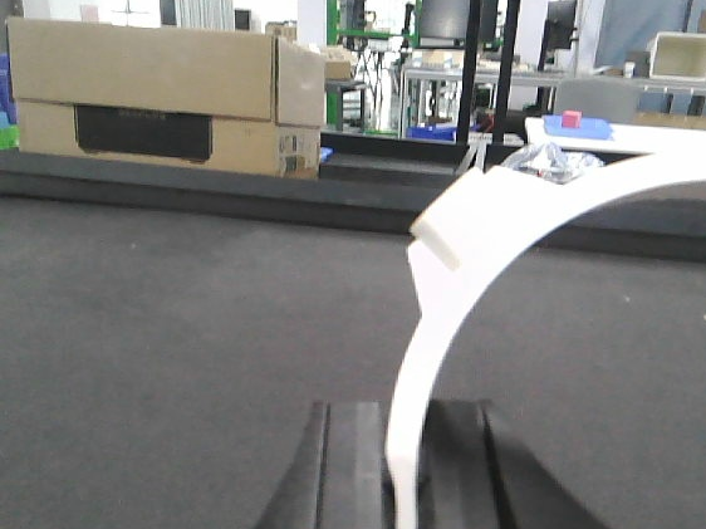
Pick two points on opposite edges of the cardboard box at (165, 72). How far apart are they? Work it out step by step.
Physical size ≈ 12.6 cm
Edge pixels: (162, 109), (170, 28)
Size in pixels = √((170 - 162)² + (109 - 28)²) = 81 px
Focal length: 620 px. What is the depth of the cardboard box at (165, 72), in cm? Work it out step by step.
Depth = focal length · physical size / size in pixels = 620 · 12.6 / 81 = 96.4 cm
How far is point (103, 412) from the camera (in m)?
0.548
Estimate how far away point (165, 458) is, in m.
0.497
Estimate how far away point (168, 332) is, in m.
0.682
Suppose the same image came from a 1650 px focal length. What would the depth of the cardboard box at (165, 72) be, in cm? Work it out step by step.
Depth = focal length · physical size / size in pixels = 1650 · 12.6 / 81 = 256.7 cm
